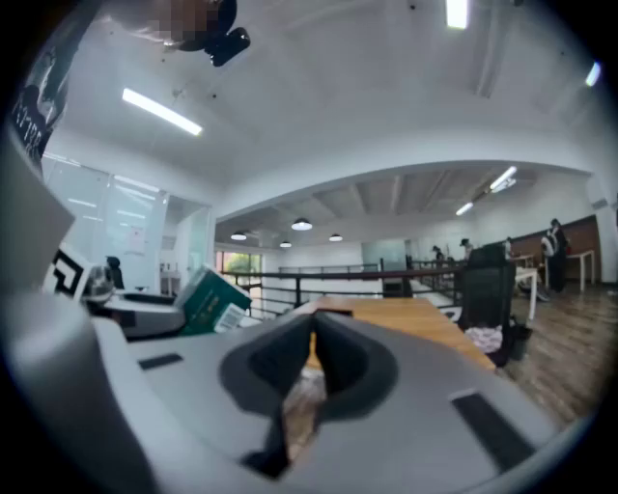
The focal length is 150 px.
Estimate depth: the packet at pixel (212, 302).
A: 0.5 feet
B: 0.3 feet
A

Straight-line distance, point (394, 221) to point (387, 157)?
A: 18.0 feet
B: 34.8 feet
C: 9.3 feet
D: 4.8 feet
A

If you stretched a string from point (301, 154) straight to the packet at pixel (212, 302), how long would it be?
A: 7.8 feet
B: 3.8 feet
A

